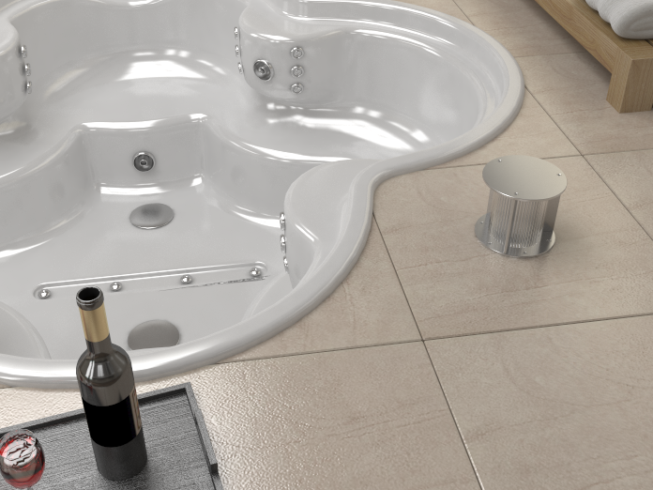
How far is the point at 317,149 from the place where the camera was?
8.56 ft

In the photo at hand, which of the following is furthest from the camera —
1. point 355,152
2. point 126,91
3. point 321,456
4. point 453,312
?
point 126,91

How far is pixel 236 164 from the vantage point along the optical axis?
106 inches

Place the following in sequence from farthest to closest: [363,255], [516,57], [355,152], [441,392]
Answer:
[355,152] → [516,57] → [363,255] → [441,392]

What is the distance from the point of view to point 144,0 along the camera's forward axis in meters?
2.89

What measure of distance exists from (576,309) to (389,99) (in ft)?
4.27

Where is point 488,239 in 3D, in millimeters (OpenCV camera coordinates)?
(305, -11, 1590)

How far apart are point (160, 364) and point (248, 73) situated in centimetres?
150

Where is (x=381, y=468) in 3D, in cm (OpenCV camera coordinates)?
(8, 31, 118)

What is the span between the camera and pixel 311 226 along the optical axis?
5.59ft

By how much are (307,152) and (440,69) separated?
485 mm

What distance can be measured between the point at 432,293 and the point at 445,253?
0.12 metres

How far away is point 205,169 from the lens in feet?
9.41

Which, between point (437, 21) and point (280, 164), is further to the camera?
point (280, 164)

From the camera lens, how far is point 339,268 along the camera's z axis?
1.49 metres

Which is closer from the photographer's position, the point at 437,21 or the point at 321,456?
the point at 321,456

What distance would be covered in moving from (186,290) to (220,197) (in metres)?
0.46

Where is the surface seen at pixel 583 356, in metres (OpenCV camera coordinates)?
(0.41, 0.18, 1.36)

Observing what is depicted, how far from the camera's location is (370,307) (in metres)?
1.44

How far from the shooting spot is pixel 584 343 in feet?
4.54

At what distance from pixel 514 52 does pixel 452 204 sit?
0.77m

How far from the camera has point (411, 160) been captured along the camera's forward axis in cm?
178

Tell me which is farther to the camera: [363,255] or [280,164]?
[280,164]
